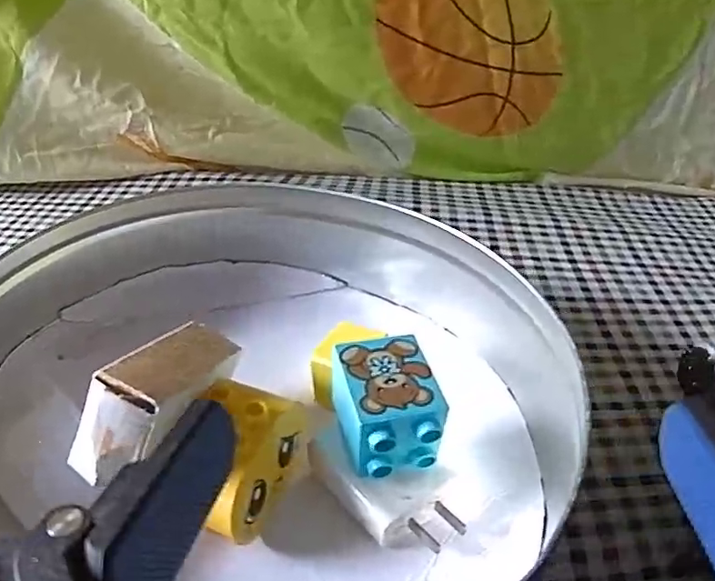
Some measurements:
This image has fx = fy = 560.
### how far away is the round metal cookie tin seen at (535, 329) from the camera in this shot
Approx. 22.5 centimetres

### Let me check the distance from the blue bear brick seen at (391, 402) to the small cardboard box seen at (148, 393).
Approx. 7.9 centimetres

### i need the depth for pixel (427, 124)
Approx. 44.5 centimetres

